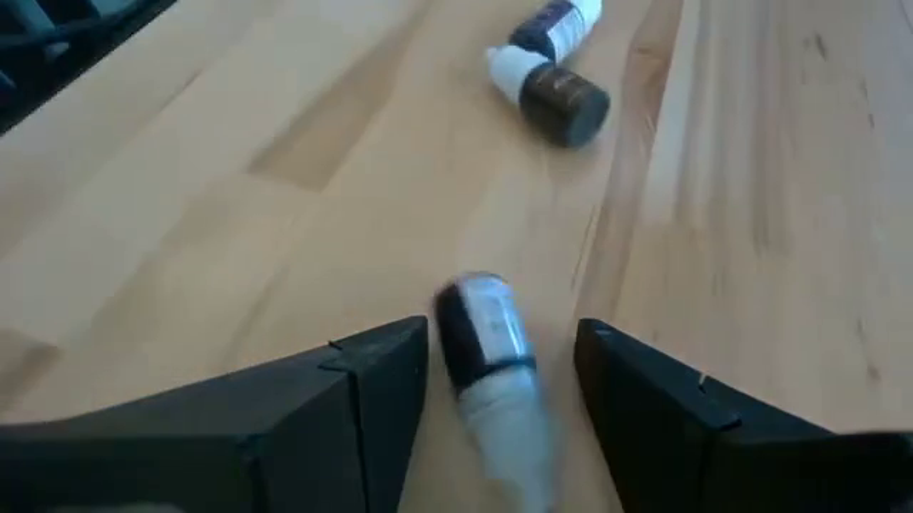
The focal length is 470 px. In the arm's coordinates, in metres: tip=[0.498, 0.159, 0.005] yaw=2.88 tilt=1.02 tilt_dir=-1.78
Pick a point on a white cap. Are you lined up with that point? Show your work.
White cap: pixel (511, 61)
Going straight down, the gripper lands at: (509, 336)
Offset right in the picture ≈ 0.005 m
Offset up in the picture ≈ 0.096 m
Picture right, in the arm's axes = (cos(yaw), sin(yaw)) = (cos(2.88), sin(2.88)) = (-0.966, 0.259)
Picture up, in the arm's axes = (-sin(yaw), cos(yaw)) = (-0.259, -0.966)
Move = offset right · picture right + offset up · picture up = 0.005 · (-0.966, 0.259) + 0.096 · (-0.259, -0.966) = (-0.030, -0.091) m
Target = tip + move = (0.498, 0.159) + (-0.030, -0.091) = (0.468, 0.068) m
Distance to move = √((-0.030)² + (-0.091)²) = 0.096 m
Lined up (within 0.02 m)? 0.096 ≥ 0.02, so no
